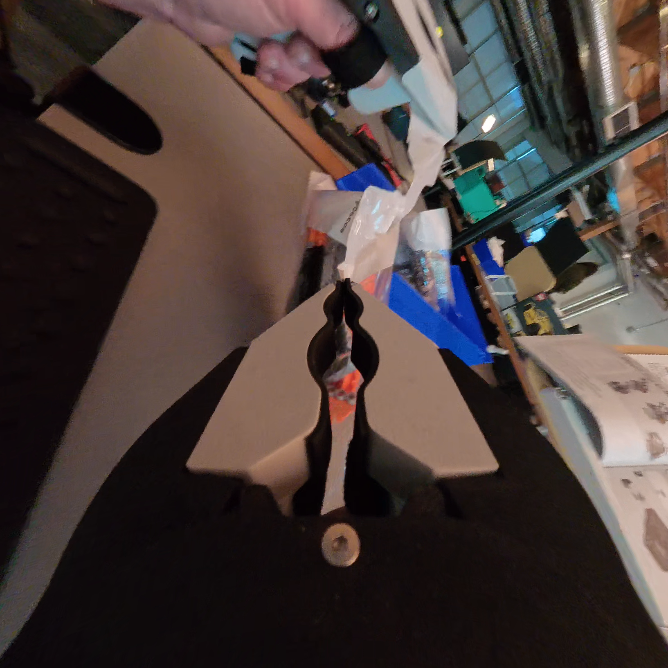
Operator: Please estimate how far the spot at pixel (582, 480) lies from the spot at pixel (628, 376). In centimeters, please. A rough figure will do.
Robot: 14 centimeters.
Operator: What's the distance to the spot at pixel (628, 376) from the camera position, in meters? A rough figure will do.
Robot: 0.36 meters.
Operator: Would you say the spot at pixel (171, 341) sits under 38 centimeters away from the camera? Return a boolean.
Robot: True
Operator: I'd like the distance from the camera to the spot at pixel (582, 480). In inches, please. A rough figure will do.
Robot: 12 inches.
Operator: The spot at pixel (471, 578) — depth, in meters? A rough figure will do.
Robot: 0.05 meters.
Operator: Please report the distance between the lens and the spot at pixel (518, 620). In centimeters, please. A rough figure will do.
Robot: 4 centimeters.
